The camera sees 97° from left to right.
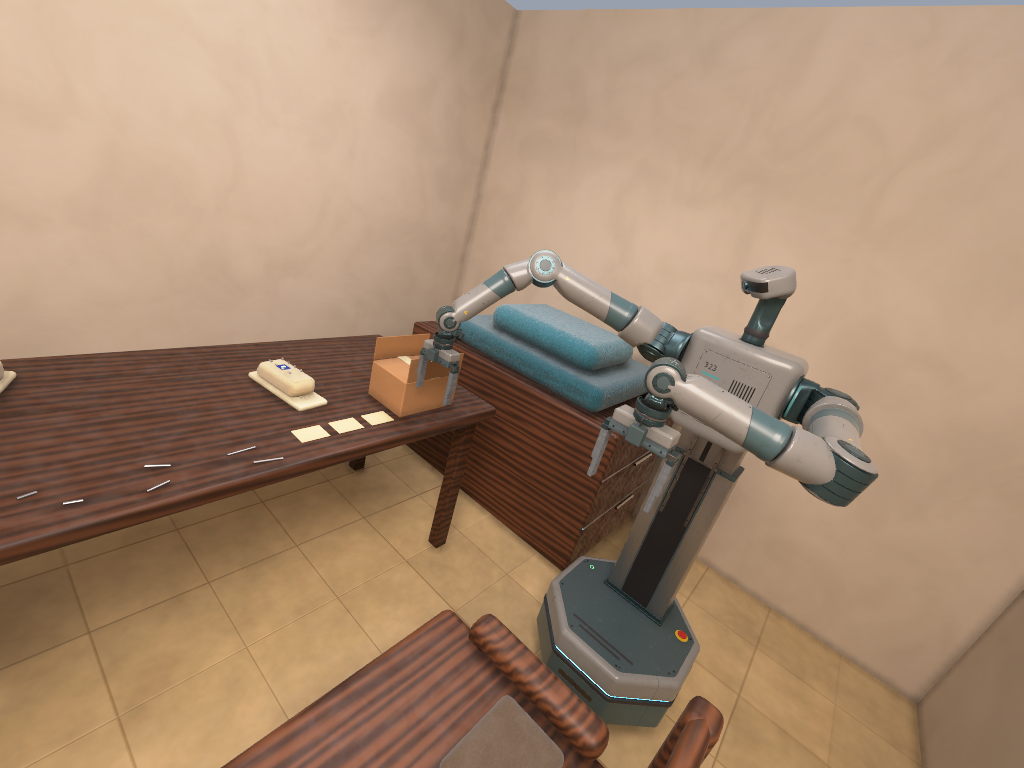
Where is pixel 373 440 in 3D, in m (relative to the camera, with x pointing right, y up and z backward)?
(-0.442, -0.180, -1.441)

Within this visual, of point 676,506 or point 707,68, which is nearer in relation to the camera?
point 676,506

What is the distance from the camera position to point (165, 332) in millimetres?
2122

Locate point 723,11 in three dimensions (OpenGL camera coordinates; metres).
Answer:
(0.985, 1.735, -2.102)

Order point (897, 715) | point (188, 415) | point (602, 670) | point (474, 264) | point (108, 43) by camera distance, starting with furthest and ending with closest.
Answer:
point (474, 264), point (897, 715), point (108, 43), point (602, 670), point (188, 415)

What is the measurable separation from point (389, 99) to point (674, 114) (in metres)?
1.50

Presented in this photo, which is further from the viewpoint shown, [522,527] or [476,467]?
[476,467]

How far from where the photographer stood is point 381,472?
253.0 cm

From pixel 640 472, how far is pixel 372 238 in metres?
2.07

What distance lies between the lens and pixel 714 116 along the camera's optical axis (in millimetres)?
2186

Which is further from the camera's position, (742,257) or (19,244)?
(742,257)

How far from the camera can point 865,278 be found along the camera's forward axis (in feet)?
6.29

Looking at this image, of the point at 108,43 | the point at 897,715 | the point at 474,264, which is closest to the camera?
the point at 108,43

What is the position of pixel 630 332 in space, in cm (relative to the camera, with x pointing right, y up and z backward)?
(36.1, 15.7, -137.3)

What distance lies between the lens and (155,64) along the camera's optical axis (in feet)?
5.63

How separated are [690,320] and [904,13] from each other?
1388 mm

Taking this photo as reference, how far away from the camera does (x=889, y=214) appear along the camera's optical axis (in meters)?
1.84

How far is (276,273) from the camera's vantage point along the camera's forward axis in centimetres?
238.4

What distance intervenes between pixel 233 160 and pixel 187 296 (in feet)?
2.17

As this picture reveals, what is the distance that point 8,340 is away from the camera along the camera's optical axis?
5.715 ft

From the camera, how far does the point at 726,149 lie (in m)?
2.17

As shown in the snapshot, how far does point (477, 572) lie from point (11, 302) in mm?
2117

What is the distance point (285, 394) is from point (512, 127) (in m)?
2.33
